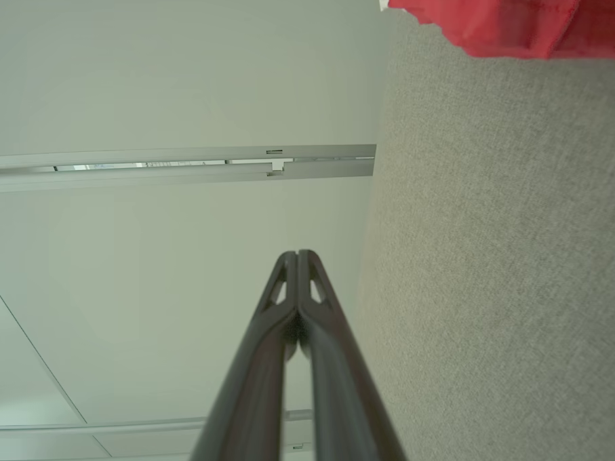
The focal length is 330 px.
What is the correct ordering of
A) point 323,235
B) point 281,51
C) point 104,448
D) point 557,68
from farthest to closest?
point 104,448 > point 323,235 > point 281,51 > point 557,68

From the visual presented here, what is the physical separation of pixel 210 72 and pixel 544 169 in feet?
1.998

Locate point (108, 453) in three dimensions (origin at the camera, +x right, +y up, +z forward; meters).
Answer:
(-0.824, -0.928, 1.300)

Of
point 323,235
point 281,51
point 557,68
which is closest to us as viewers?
point 557,68

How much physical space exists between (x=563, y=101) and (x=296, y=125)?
588mm

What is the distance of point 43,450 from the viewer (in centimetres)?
125.1

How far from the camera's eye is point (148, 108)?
0.639m

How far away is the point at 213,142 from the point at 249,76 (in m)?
0.153

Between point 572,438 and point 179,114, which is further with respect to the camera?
point 179,114

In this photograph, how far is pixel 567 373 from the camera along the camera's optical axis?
0.150 m

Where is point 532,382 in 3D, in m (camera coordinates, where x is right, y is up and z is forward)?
(0.112, -0.075, 0.169)

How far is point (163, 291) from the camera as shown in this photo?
0.883 metres

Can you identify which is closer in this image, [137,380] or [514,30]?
[514,30]

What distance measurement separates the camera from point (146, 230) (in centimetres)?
78.0

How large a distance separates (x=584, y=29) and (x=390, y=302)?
0.929ft

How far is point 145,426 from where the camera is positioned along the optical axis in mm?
1208

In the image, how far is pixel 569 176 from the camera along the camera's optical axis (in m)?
0.145

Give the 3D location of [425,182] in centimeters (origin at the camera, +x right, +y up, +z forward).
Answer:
(9.3, 3.8, 27.1)

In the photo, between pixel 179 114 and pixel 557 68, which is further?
pixel 179 114

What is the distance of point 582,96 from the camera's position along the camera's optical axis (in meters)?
0.138

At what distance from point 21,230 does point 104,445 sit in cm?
102.3

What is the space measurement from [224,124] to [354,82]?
0.271m

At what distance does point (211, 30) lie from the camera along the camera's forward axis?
584mm
